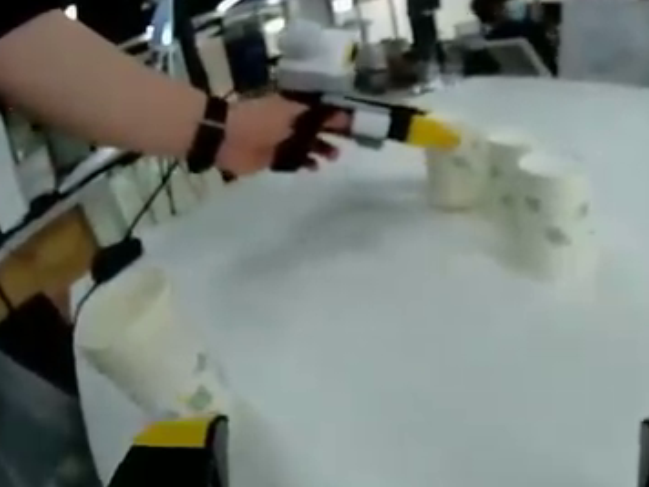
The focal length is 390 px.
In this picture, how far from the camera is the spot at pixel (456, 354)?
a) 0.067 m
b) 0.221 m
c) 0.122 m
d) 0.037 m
b
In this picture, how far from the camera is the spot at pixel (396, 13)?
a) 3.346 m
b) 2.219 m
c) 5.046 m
c
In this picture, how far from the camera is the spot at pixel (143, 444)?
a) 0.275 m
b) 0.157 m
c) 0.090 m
c
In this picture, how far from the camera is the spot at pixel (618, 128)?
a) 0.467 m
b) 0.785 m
a
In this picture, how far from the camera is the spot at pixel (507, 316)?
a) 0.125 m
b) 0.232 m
b
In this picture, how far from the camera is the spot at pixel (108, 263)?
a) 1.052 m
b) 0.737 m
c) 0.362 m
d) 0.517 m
d
